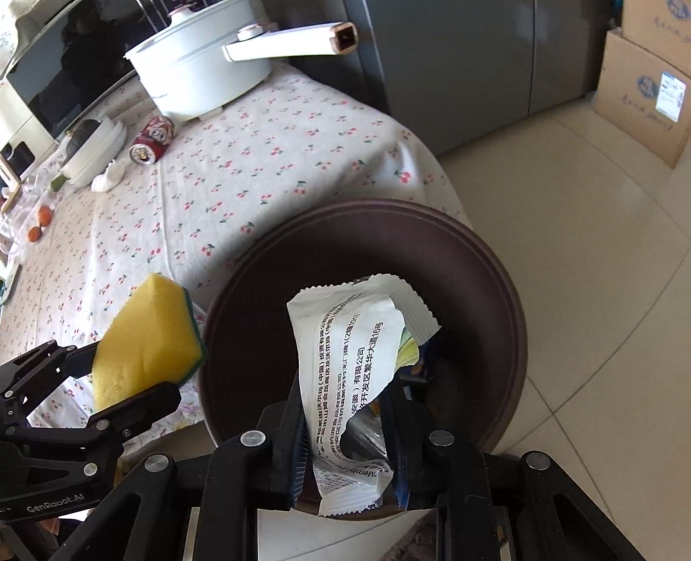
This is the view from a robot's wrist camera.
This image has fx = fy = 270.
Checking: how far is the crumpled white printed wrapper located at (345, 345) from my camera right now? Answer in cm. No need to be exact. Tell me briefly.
9 cm from the camera.
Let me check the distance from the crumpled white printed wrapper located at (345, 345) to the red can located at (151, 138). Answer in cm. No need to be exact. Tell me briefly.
44 cm
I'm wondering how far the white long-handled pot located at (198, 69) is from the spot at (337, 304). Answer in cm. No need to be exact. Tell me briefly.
I'd say 46 cm.
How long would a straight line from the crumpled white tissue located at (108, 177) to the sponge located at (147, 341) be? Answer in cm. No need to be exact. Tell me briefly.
roughly 40 cm
